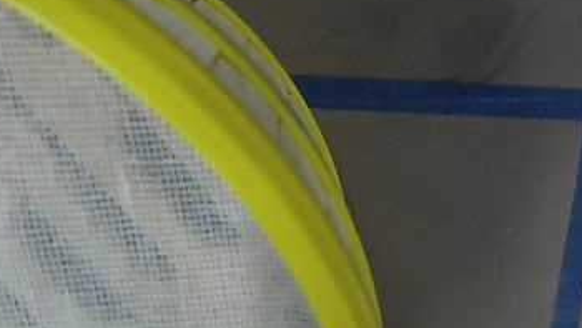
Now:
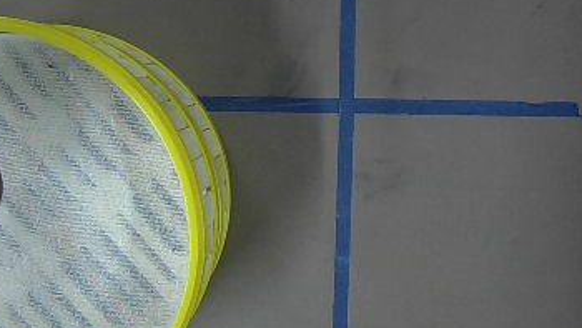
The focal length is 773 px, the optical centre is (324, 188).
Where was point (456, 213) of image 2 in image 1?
out of view
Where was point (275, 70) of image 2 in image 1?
[465, 27]
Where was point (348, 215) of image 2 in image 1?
[574, 317]
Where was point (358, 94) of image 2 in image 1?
out of view
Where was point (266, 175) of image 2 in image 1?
[425, 241]
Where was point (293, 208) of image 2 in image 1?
[471, 304]
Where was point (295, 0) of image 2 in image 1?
out of view
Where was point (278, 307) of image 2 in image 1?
out of view
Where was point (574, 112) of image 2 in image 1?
out of view
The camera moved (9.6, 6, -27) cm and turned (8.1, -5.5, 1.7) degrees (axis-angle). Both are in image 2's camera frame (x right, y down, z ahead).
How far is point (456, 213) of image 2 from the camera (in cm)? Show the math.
Match in image 1: out of view, so can't triangulate
Depth ≈ 51.7 cm
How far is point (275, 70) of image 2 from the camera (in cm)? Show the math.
Match in image 1: (465, 27)
Lens distortion: small
Without the rotation = (465, 27) rotated by (-8.1, 5.5, -1.7) degrees = (537, 131)
Disparity in x = 537 - 275 = 262 px
Pixels from centre = 537 - 324 = 213 px
Depth = (focal length × move right - pixels from centre × move ahead) / disparity = (773 × 9.6 - 213 × (-27)) / 262 = (7420.8 - (-5751)) / 262 = 13171.8 / 262 = 50.3 cm
